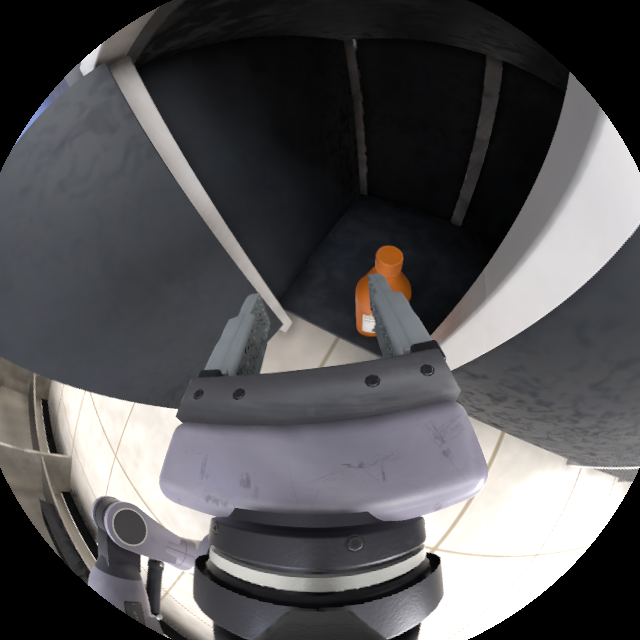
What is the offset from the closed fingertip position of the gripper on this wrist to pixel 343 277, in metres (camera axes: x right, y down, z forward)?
(0.067, -0.101, 0.415)

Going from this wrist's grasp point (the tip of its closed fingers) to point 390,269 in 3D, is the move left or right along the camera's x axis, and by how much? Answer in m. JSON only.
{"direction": "right", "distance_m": 0.098}

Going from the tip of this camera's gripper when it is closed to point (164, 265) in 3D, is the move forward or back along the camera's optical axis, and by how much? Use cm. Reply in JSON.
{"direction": "forward", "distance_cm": 6.8}

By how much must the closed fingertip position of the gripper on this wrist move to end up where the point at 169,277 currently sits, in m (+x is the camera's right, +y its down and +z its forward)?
(-0.203, -0.044, 0.083)

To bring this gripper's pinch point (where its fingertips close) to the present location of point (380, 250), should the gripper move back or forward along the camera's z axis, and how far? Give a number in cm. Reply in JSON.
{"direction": "forward", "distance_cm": 12.5}

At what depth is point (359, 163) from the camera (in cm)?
59.5

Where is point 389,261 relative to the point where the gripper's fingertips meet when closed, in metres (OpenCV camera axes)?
(0.096, -0.064, 0.115)

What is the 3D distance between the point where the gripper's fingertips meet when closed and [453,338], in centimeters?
12.2

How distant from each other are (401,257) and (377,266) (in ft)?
0.121

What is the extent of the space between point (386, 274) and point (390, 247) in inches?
1.56

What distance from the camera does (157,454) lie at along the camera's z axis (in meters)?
0.523

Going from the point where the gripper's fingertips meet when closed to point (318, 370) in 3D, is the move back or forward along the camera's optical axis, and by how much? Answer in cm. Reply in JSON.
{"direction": "back", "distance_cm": 8.5}

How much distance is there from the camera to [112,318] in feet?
0.606

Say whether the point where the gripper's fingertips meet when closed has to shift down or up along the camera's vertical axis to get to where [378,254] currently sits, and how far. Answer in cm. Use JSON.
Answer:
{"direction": "up", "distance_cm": 7.5}

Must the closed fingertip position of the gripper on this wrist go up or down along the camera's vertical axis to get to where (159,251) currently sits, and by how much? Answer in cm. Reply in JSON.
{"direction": "up", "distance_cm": 7.2}

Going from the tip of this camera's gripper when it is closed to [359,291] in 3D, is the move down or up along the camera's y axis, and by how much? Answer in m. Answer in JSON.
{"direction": "up", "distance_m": 0.033}

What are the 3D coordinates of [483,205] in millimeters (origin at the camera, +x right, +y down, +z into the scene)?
(524, -367, 468)

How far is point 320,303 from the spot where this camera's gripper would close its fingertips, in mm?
395

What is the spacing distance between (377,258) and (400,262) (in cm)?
3.2

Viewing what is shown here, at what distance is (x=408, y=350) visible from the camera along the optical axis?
3.18 inches
